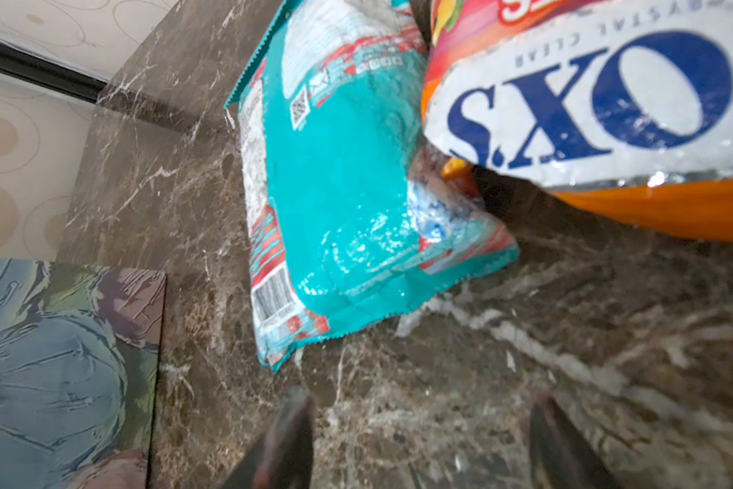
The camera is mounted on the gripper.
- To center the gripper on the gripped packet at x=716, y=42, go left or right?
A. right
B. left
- A. right
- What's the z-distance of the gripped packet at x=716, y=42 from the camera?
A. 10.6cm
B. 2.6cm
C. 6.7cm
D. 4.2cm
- C. 6.7cm
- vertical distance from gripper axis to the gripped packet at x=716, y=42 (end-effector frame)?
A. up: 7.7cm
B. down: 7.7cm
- A. up: 7.7cm
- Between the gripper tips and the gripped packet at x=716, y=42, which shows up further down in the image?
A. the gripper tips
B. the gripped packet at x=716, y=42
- A. the gripper tips
